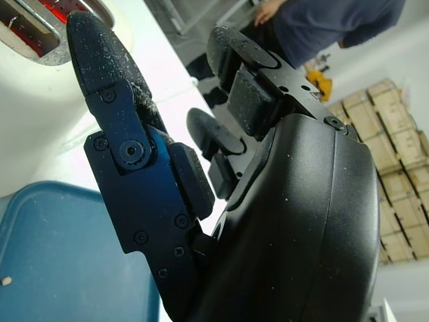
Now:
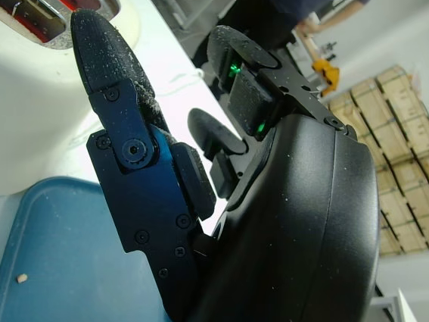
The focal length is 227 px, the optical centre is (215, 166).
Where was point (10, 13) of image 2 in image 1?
[7, 25]
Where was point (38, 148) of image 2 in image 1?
[28, 154]
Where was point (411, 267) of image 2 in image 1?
[397, 277]
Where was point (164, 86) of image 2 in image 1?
[159, 93]
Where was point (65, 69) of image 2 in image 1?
[57, 84]
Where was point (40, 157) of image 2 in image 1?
[29, 162]
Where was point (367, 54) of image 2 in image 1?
[359, 67]
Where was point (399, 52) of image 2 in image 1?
[390, 66]
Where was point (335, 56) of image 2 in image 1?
[329, 67]
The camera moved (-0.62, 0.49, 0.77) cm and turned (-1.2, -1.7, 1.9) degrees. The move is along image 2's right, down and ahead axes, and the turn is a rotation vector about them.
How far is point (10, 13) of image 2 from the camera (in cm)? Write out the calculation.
Same point in image 1: (7, 25)
Lens distortion: too large to triangulate
Estimated depth ~ 11.9 cm
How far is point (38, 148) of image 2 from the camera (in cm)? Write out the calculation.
Same point in image 1: (28, 154)
Lens distortion: small
Without the rotation = (28, 154) rotated by (1.2, 1.7, -1.9) degrees = (38, 156)
Disparity in y = 156 - 148 = 8 px, too small to triangulate
Estimated depth ~ 15.2 cm
